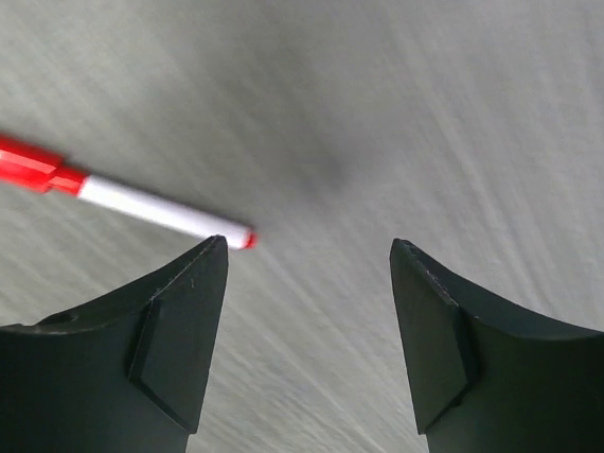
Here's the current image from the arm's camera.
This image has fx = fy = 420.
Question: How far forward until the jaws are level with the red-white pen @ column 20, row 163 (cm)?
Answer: About 1.9 cm, forward only.

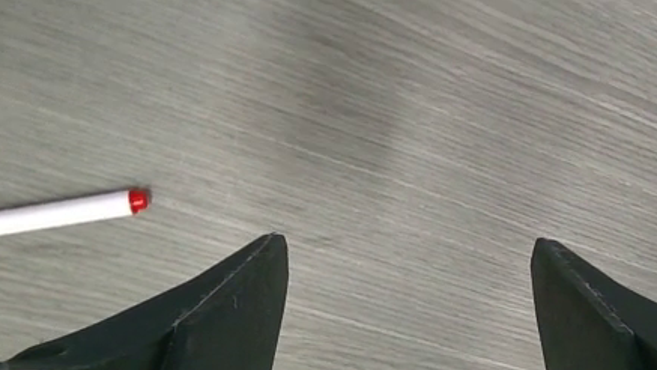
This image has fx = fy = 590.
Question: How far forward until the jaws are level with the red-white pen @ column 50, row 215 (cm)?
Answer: About 5.0 cm, forward only.

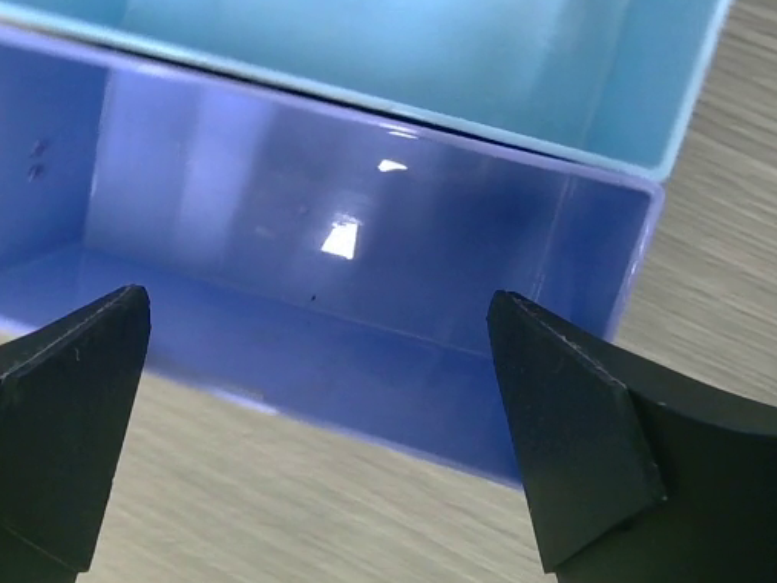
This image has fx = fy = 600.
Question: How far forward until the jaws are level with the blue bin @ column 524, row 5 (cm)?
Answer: About 9.1 cm, forward only.

